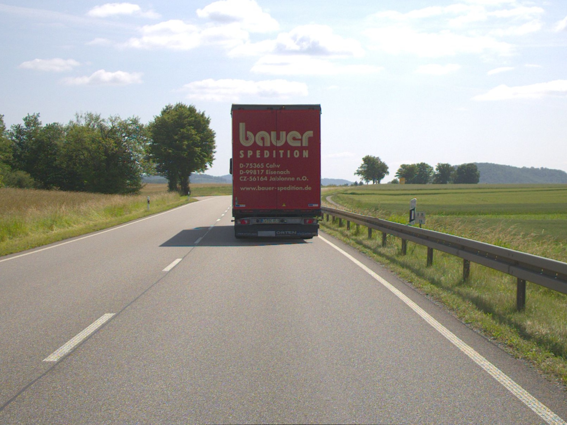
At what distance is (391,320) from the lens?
47.1 feet

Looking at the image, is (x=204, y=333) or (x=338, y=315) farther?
(x=338, y=315)

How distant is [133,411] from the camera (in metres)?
8.39

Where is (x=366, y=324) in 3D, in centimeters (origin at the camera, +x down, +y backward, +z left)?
(128, -1391, -95)

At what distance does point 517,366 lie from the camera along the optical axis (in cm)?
1059

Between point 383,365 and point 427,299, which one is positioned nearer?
point 383,365

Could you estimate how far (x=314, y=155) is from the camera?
33.9m

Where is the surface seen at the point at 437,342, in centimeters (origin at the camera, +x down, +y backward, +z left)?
(129, -1218, -155)

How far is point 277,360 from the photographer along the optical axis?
35.6 ft

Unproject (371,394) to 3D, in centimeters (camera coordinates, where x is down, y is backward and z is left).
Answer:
(136, -915, -66)

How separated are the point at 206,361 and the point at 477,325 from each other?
13.6ft

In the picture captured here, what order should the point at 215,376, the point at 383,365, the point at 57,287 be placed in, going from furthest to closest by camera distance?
the point at 57,287, the point at 383,365, the point at 215,376

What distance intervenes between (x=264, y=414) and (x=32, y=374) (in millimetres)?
2659

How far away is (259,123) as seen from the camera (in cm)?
3383

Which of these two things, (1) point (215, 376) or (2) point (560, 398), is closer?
(2) point (560, 398)

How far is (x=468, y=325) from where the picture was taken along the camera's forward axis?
45.5ft

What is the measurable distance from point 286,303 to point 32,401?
7.76 m

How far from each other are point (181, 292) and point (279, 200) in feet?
52.3

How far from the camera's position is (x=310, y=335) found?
1280 centimetres

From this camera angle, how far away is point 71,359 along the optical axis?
11.1 m

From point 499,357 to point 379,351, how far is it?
45.7 inches

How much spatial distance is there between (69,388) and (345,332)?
14.6ft

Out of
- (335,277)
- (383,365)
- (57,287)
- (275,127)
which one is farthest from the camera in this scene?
(275,127)
